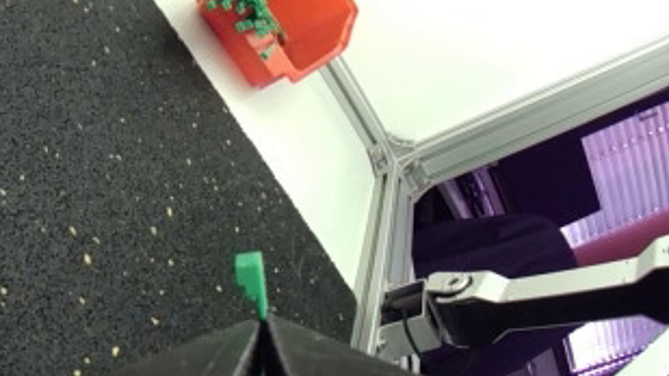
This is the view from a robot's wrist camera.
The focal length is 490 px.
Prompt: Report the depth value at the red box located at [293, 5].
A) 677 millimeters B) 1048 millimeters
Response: A

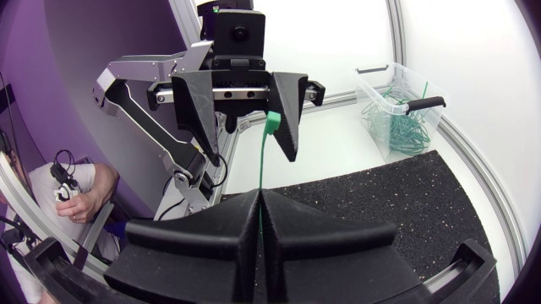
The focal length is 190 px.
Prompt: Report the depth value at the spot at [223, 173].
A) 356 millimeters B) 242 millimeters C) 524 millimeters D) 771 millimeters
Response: C

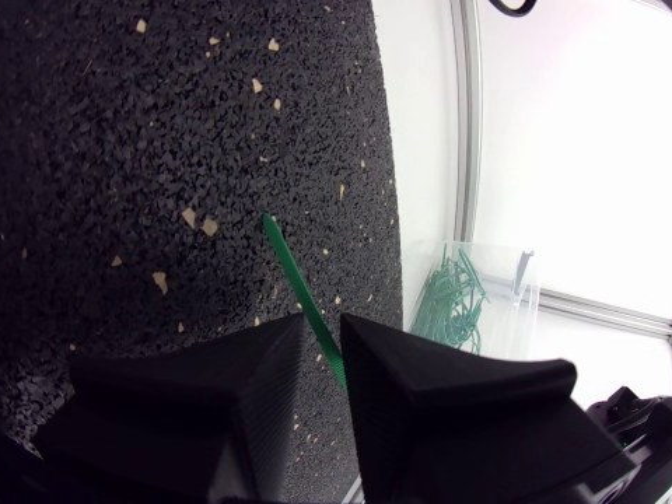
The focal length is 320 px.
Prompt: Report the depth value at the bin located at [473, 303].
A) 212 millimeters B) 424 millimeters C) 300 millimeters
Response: B

